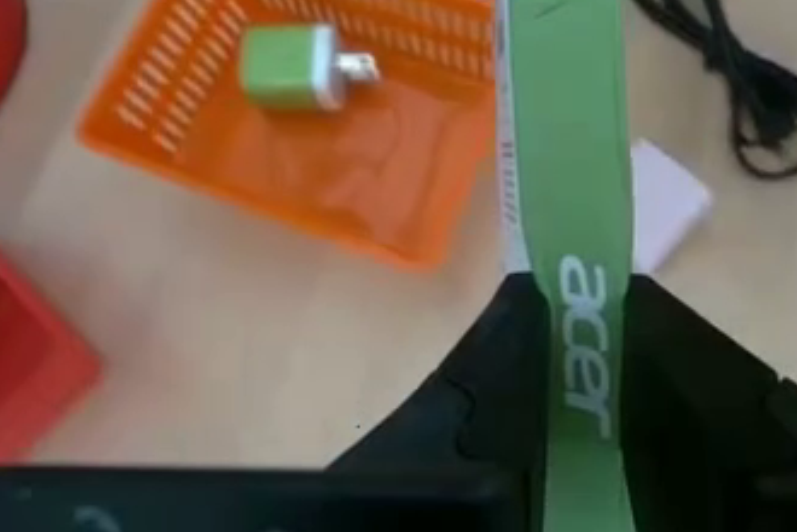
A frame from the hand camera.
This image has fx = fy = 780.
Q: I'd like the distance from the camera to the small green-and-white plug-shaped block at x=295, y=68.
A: Maybe 327 millimetres.
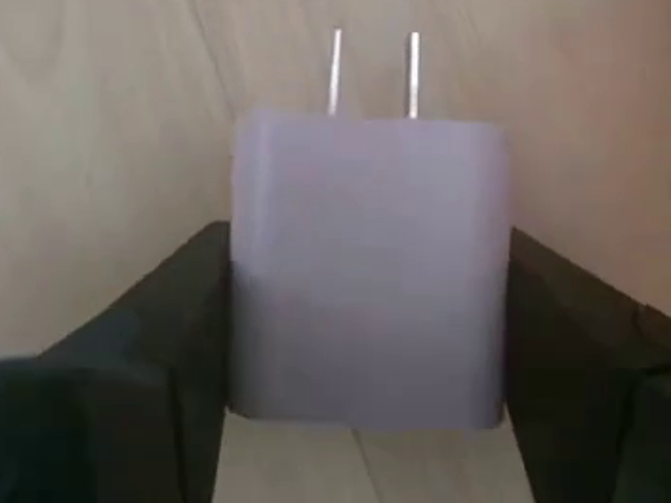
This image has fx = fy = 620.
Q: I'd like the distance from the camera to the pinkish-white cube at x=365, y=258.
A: Maybe 82 millimetres.
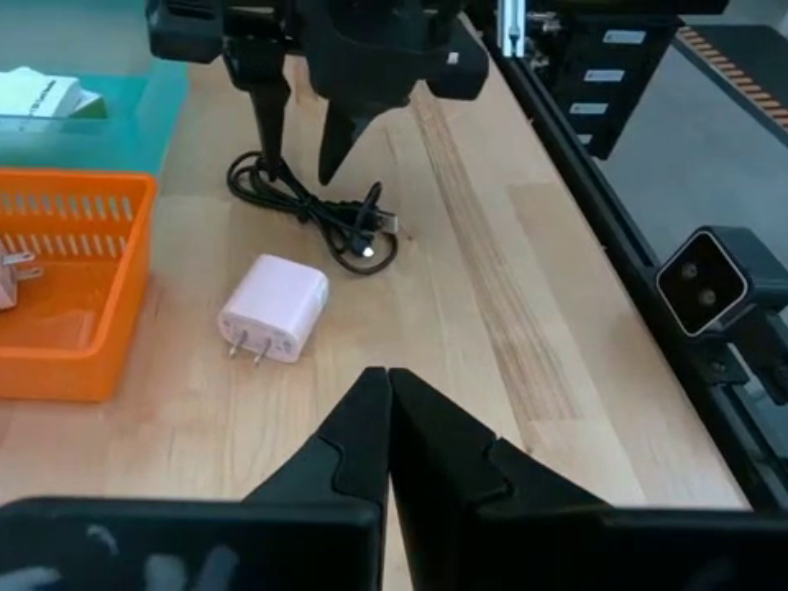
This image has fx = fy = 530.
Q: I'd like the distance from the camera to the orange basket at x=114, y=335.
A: Maybe 223 millimetres.
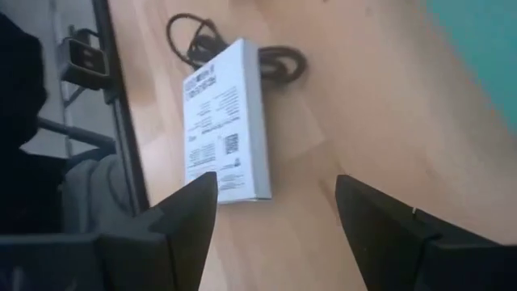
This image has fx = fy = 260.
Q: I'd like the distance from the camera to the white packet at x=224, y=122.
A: Maybe 194 millimetres.
